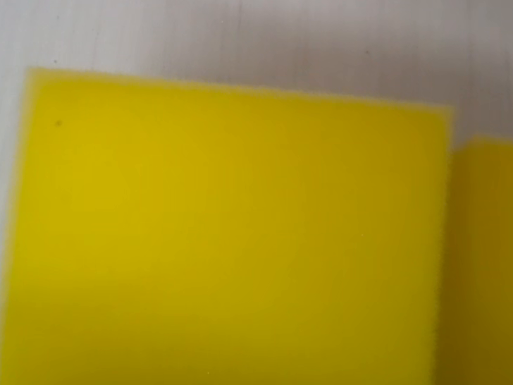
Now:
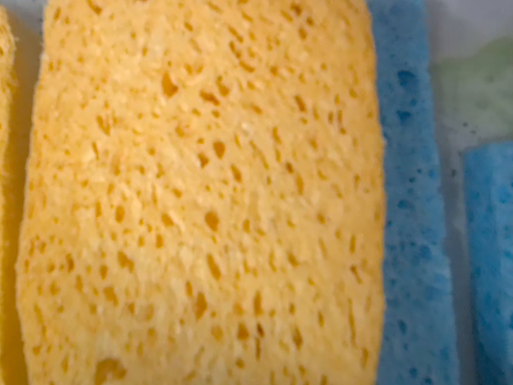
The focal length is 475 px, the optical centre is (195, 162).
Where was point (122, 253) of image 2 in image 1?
out of view
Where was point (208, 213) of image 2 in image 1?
out of view
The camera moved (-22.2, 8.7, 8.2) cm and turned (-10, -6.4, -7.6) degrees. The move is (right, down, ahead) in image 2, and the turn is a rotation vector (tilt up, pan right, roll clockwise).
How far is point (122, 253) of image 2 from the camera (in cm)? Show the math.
In image 1: out of view, so can't triangulate
Depth by eye ~ 8.0 cm
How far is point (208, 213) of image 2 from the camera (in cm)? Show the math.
In image 1: out of view, so can't triangulate
Depth by eye ~ 8.0 cm
